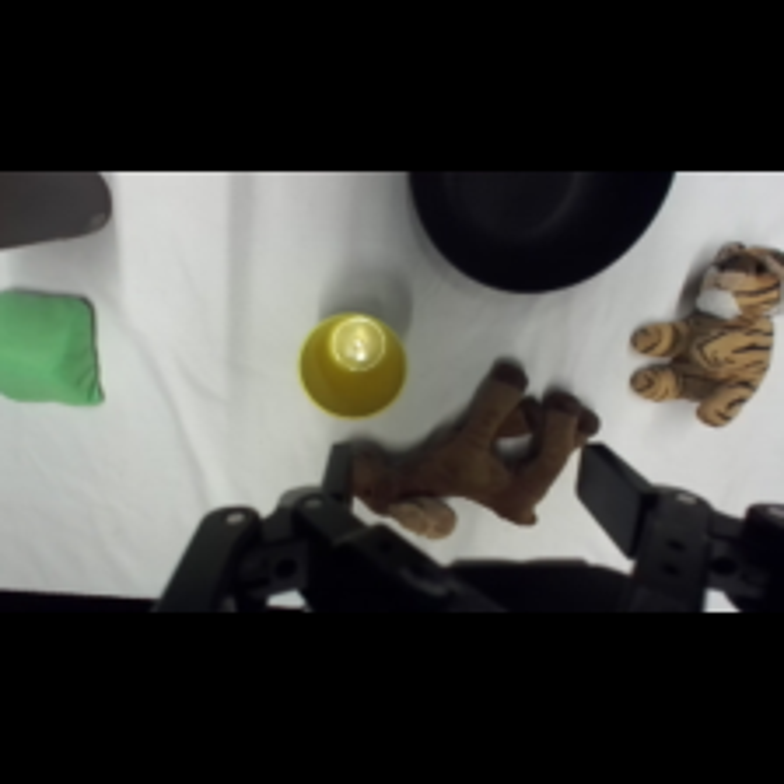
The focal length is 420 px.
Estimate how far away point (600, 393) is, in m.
0.392
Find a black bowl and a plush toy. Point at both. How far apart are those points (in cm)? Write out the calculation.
Black bowl: pixel (519, 232), depth ≈ 34.4 cm
Plush toy: pixel (719, 355), depth ≈ 31.1 cm
Gap across the image ≈ 17.1 cm
Depth gap = 34.4 - 31.1 = 3.3 cm
Distance = sqrt(gap across the image^2 + depth gap^2) = sqrt(17.1^2 + 3.3^2) = 17.4 cm
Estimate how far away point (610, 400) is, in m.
0.394
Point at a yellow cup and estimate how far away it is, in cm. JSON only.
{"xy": [351, 365], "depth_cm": 37.6}
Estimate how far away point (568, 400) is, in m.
0.373
